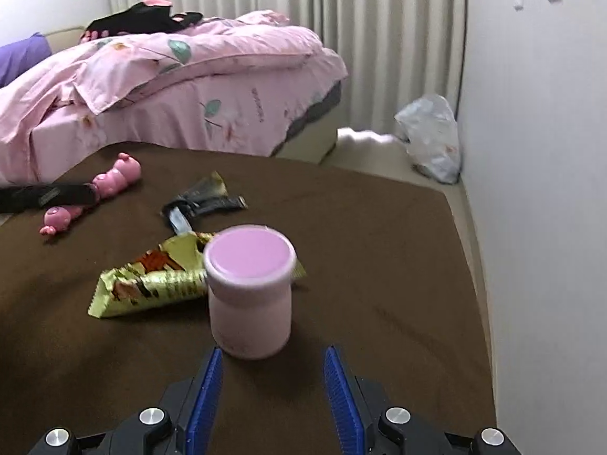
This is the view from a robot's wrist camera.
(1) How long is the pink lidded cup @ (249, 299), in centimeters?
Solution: It's 8.4 cm long.
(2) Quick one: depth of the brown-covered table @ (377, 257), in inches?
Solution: Depth: 10.9 in.
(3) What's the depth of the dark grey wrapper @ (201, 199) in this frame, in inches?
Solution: Around 12.3 in.
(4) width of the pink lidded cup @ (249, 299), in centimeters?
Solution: I'd put it at 4.6 cm.
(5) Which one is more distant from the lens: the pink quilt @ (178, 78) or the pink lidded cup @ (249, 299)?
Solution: The pink quilt, by depth.
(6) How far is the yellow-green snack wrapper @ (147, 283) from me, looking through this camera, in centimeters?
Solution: Looks like 21.2 cm.
